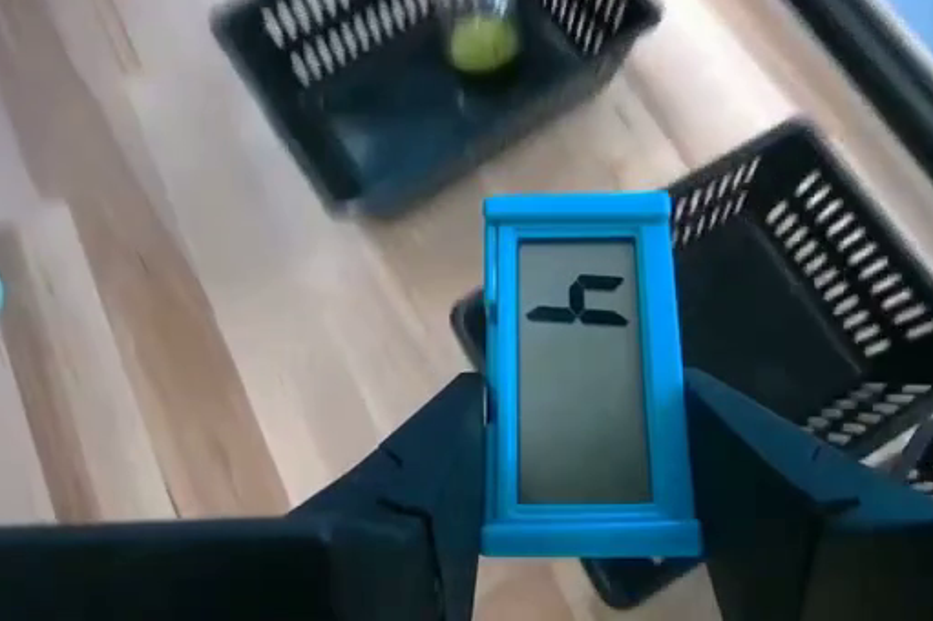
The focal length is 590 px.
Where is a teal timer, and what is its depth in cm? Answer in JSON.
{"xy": [588, 481], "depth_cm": 9.5}
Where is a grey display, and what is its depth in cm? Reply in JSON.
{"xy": [581, 362], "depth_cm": 10.1}
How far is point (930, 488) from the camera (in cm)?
21.5
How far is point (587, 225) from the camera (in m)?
0.108
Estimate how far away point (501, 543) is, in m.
0.089
